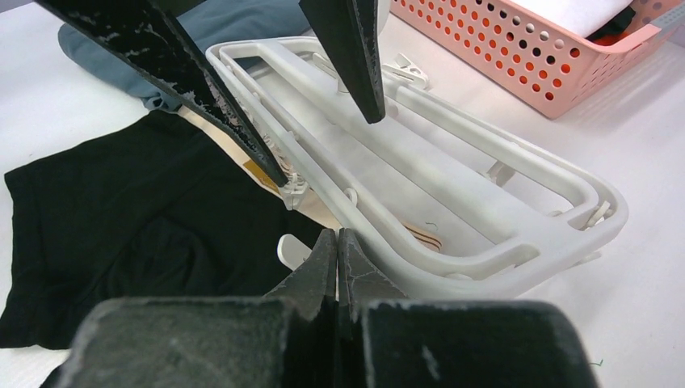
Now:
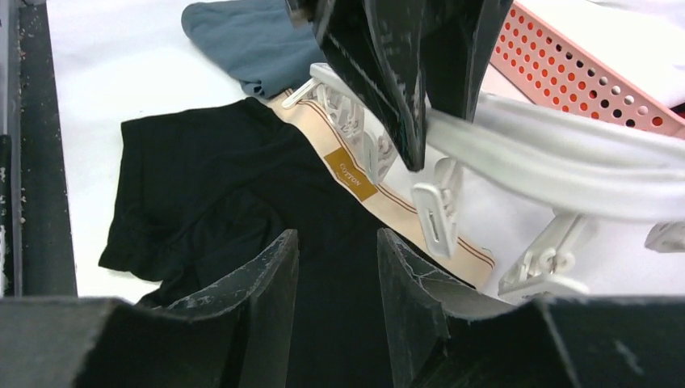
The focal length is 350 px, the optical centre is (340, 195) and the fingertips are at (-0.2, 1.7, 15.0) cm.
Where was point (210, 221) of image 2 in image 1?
[126, 264]
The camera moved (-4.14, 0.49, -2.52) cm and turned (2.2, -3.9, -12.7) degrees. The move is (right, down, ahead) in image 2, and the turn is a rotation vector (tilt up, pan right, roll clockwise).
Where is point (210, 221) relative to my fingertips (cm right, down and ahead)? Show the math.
Match in image 1: (126, 264)
Lens distortion: small
Corrected for the turn = (126, 264) rotated by (-2.2, 3.9, 12.7) degrees = (145, 230)
Disparity in x = 145 − 210 = -65 px
Pixels from centre = 145 − 340 = -195 px
Depth = (focal length × move right − pixels from centre × move ahead) ÷ disparity = (350 × (-4.14) − (-195) × (-2.52)) ÷ (-65) = (-1449 − 491.4) ÷ (-65) = -1940.4 ÷ (-65) = 29.9 cm
Right of the camera ≈ -11.2 cm
Down from the camera ≈ 2.3 cm
Offset = (right, down, depth) − fingertips = (-11.2, 2.3, 29.9) − (-0.2, 1.7, 15.0) = (-11.0, 0.6, 14.9) cm
If I closed now, would that point be between the fingertips? no
